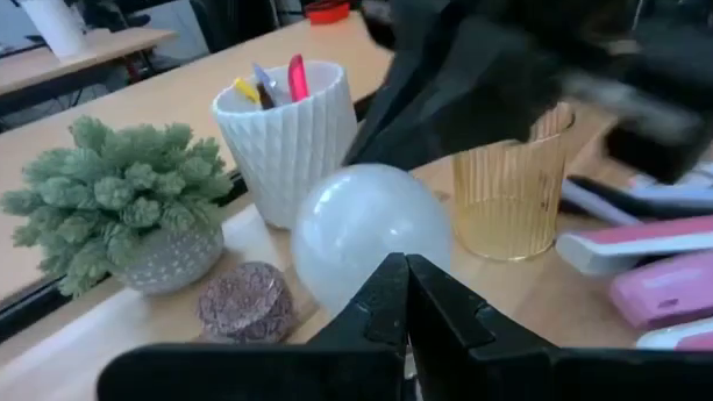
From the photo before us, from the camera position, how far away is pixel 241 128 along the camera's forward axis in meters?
0.296

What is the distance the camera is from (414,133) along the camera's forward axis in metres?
0.151

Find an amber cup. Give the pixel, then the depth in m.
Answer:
[510,178], 0.249 m

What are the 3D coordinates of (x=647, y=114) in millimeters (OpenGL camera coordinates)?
(100, 30, -127)

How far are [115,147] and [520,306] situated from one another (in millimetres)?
296

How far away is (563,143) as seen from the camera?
23.9 centimetres

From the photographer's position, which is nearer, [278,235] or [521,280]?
[521,280]

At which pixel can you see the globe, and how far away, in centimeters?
(369, 230), 12.4 centimeters

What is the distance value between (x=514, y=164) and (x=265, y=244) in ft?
0.741

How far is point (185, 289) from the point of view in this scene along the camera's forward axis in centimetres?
32.1

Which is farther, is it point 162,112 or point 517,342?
point 162,112

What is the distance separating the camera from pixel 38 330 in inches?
12.36

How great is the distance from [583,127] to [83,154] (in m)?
0.464

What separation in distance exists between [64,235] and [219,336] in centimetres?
12.3

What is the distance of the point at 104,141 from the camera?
25.9 cm

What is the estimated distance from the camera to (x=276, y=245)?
34.7cm

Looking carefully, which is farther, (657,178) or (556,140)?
(556,140)

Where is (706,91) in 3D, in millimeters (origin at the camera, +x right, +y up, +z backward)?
(106, 33, -113)

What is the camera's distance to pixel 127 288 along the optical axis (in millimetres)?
336
